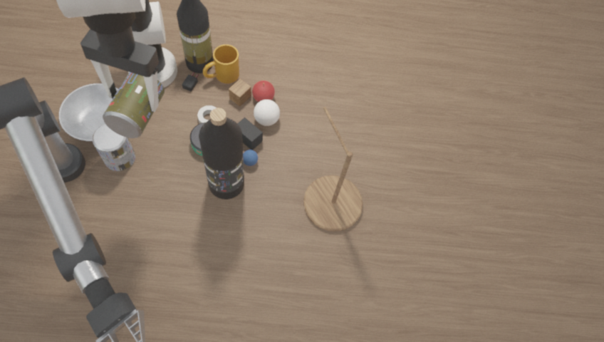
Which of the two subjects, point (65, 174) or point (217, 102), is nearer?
point (65, 174)

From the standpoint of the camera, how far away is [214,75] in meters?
1.362

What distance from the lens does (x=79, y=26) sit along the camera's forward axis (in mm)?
1426

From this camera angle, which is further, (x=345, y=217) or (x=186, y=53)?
(x=186, y=53)

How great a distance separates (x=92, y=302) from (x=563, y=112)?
1.291m

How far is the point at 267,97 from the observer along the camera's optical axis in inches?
52.14

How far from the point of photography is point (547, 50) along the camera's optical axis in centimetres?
152.7

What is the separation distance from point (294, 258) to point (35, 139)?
59.3 centimetres

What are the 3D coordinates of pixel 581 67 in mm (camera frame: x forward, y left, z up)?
(1509, -827, 306)

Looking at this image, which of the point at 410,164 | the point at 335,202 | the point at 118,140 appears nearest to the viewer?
the point at 118,140

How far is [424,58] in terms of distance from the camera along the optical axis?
1.475 meters

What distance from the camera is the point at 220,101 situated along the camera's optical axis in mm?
1354

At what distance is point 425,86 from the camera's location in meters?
1.431

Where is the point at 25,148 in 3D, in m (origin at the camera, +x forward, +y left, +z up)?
(0.913, 0.495, 0.040)

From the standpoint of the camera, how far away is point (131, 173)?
4.077 ft

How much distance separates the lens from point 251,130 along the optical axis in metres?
1.269

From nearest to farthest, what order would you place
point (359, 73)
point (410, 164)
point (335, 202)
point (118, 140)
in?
point (118, 140) → point (335, 202) → point (410, 164) → point (359, 73)

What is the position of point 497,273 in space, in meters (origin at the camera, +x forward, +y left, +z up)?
(1.205, -0.462, -0.243)

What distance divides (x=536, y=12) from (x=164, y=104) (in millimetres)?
1169

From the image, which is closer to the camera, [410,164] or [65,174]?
[65,174]

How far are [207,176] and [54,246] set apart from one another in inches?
14.85

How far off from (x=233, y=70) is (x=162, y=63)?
185mm

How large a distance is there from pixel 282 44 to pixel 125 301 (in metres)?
0.829
